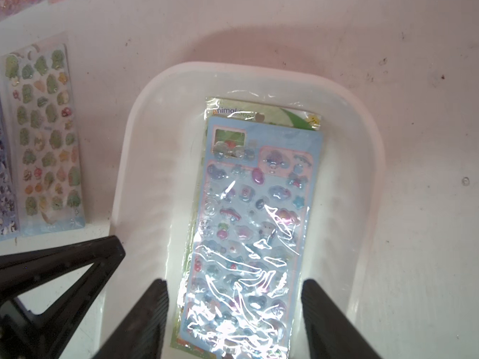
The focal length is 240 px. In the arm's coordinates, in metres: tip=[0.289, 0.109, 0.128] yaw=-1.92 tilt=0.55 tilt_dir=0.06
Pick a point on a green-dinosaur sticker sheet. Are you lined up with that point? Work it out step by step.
Green-dinosaur sticker sheet: at (46, 165)
Spot straight below the gripper: (267, 224)
Error right in the image: about -0.249 m
Error up in the image: about 0.048 m
Image right, in the arm's axes = (cos(yaw), sin(yaw)) = (cos(-1.92), sin(-1.92)) = (-0.342, -0.940)
Image up, in the arm's axes = (-sin(yaw), cos(yaw)) = (0.940, -0.342)
Move = error right * image right + error up * image up = -0.249 * (-0.342, -0.940) + 0.048 * (0.940, -0.342) = (0.130, 0.218) m
New position = tip + move = (0.289, 0.109) + (0.130, 0.218) = (0.419, 0.327) m
Distance to move = sqrt(0.130^2 + 0.218^2) = 0.254 m
Lined up (within 0.02 m)? 0.254 >= 0.02, so no
